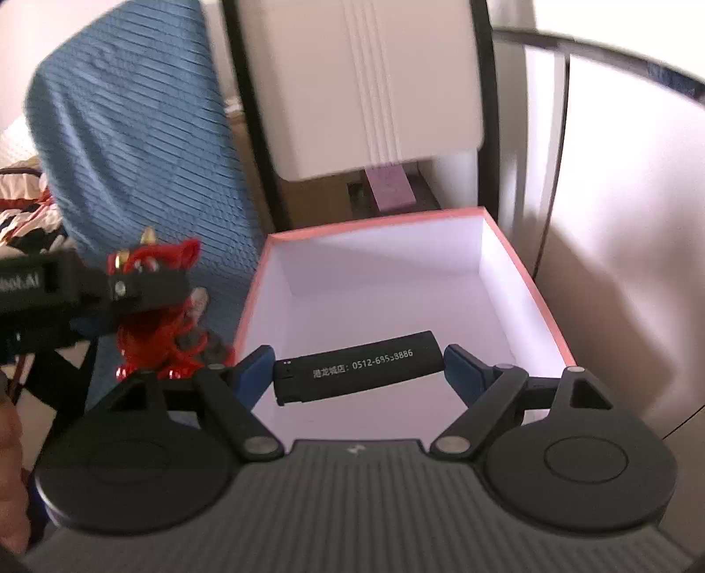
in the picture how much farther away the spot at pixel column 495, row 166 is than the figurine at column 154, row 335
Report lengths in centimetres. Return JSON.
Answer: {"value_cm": 30.3}
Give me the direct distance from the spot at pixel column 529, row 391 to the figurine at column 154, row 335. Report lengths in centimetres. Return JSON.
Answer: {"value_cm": 16.2}
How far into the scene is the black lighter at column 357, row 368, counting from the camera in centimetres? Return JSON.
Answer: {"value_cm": 12.7}
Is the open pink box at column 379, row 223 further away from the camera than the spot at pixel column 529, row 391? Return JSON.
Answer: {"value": true}
